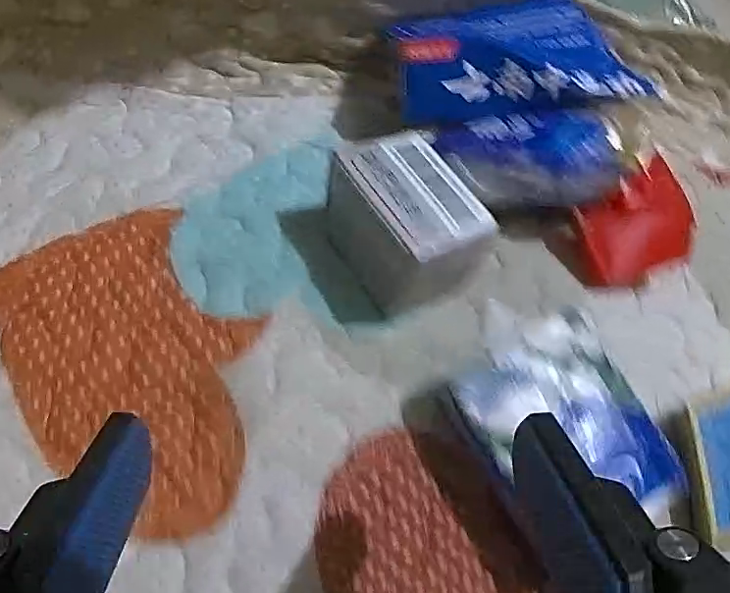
What's the camera depth reading for the patterned quilt near (103, 160)? (Unit: mm) Use a full sentence.

The camera is separated from the patterned quilt near (103, 160) by 221 mm.

Along the viewing direction, how far away is the red wrapper near (633, 224)? (Unit: mm) Use a full sentence.

Relative to the camera, the red wrapper near (633, 224) sits at a depth of 221 mm.

Where along the depth axis is the grey box near (407, 209), counting from the camera? (Unit: mm) Use a full sentence.

Relative to the camera, the grey box near (407, 209) sits at a depth of 181 mm.

I need the actual distance from the grey box near (407, 209) to the red wrapper near (633, 224), not the on-screen one. (Unit: mm) Use a full sentence.

As the crow flies, the grey box near (407, 209) to the red wrapper near (633, 224) is 102 mm.

When you look at this picture and think about how far things are from the camera, which would you say is nearer, point (173, 481) or point (697, 559)? Use a full sentence.

Looking at point (173, 481) and point (697, 559), the camera sits closer to point (697, 559).

